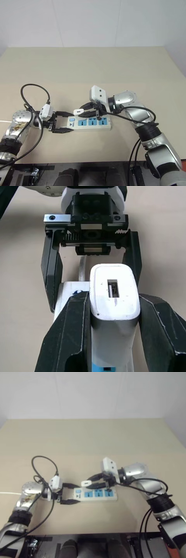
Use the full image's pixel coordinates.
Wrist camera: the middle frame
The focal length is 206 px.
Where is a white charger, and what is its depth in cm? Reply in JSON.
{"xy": [114, 293], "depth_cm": 9.8}
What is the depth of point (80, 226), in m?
0.18
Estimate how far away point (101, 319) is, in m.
0.09
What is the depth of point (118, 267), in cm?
10.7
